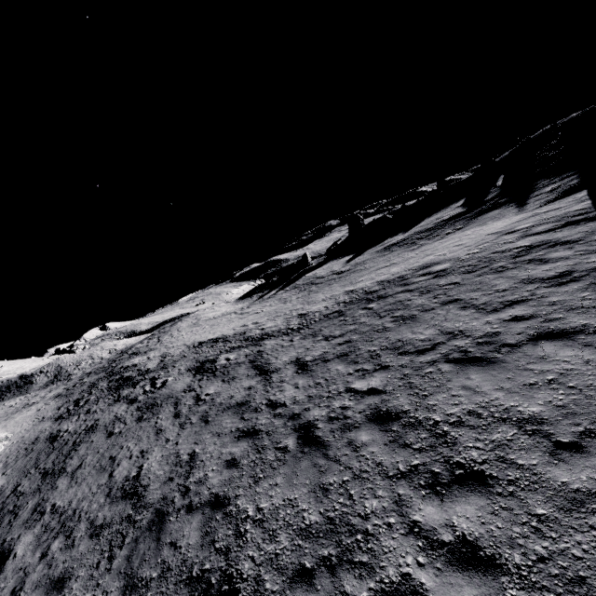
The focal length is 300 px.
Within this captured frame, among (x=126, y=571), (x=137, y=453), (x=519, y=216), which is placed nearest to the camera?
(x=126, y=571)

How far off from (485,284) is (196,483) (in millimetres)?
10993

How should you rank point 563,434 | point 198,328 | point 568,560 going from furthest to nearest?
point 198,328 > point 563,434 > point 568,560

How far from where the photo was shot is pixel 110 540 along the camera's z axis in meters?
7.38

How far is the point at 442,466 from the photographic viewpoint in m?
4.81

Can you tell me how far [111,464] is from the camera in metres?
11.3

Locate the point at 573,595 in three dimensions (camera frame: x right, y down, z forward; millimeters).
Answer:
(2675, 2892, 2896)

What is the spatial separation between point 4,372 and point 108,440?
75.6 m

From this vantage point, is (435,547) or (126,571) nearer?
(435,547)

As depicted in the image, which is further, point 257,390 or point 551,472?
point 257,390

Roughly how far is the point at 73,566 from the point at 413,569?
27.0 ft

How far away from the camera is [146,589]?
5.50 metres

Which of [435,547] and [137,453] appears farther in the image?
[137,453]

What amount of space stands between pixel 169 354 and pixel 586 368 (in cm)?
2540

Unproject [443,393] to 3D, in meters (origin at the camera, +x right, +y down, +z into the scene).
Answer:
(3.09, 2.03, 6.32)

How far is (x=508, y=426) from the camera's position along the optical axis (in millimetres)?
4867

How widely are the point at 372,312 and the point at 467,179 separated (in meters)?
40.6

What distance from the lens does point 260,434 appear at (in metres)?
8.39

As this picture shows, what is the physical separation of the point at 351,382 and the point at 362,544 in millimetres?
4488

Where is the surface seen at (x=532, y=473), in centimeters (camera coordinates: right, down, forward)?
(319, 239, 406)

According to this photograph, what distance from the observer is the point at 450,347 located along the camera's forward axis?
306 inches

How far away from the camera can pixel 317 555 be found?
4.49 metres

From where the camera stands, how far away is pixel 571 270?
8.53 meters
